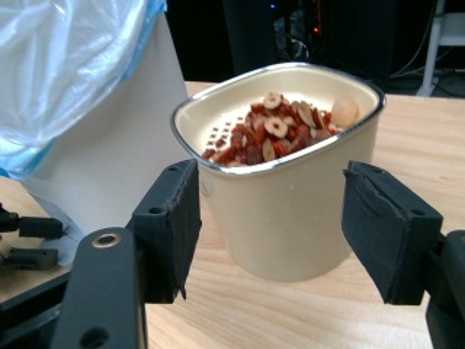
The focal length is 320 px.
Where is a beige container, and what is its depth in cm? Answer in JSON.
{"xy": [275, 199], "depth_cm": 19.7}
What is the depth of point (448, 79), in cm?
177.3
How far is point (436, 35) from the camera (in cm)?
153.2
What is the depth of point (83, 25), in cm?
21.3
